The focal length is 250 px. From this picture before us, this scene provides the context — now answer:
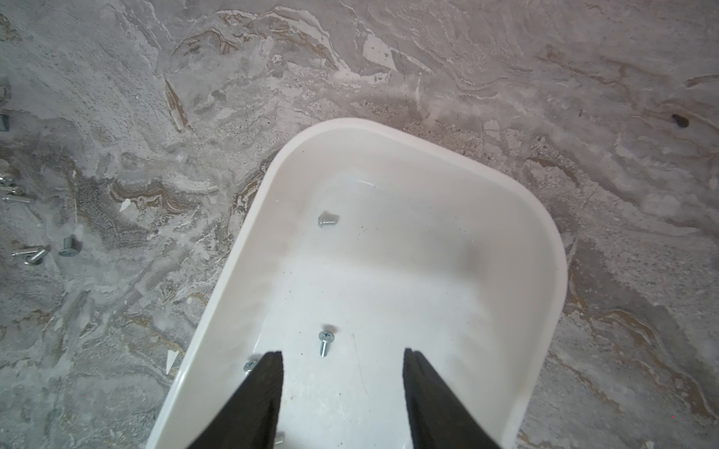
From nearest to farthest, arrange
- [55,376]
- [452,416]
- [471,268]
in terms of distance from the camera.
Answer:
[452,416] → [471,268] → [55,376]

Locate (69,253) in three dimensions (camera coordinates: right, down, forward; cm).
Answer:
(-24.6, 2.7, 22.4)

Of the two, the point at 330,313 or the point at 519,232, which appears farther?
the point at 330,313

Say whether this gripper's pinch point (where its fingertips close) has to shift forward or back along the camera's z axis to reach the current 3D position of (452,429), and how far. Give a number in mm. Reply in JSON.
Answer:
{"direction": "back", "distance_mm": 36}

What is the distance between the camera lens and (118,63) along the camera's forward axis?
0.246 meters

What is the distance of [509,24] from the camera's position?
0.681ft

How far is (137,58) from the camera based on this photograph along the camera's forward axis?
0.244 metres

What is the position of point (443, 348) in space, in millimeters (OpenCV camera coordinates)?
(73, 89, 187)

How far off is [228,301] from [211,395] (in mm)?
73

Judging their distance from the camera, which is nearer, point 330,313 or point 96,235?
point 330,313

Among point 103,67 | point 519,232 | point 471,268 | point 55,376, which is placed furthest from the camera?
point 103,67

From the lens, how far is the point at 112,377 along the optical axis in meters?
0.214

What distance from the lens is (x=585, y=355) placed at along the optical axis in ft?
0.587

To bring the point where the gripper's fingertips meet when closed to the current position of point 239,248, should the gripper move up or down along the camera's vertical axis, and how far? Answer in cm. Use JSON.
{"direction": "up", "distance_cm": 3.6}

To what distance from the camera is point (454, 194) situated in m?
0.165

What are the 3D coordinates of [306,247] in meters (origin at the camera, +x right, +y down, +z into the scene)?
(-0.031, 0.020, 0.203)

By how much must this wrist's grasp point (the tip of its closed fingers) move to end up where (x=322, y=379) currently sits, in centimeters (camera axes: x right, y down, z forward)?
(-1.7, 6.3, 9.8)

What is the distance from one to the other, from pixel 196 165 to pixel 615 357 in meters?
0.355

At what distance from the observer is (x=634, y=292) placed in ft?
0.588

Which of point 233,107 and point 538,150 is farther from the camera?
point 233,107

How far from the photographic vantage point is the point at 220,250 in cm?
21.5

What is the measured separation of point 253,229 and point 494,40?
0.775 ft

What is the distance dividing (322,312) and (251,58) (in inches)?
8.65

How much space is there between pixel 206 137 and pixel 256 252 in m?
0.130

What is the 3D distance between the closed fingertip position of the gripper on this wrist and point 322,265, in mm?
108

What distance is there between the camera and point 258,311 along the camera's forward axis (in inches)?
7.72

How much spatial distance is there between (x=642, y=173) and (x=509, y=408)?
0.639ft
